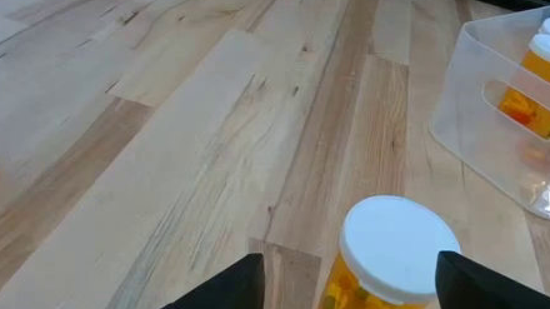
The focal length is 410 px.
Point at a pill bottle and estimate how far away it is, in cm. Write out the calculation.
Pixel: (380, 292)
Edges: (337, 259), (426, 304)
Size in the image = √((426 - 337)² + (304 - 259)²) = 100 px
True size ≈ 3.6 cm
Distance = focal length · true size / size in the image = 410 · 3.6 / 100 = 14.8 cm
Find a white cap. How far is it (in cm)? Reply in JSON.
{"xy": [396, 234], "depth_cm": 15.5}
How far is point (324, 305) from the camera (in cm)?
18.1
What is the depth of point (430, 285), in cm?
14.3
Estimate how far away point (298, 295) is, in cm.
20.6
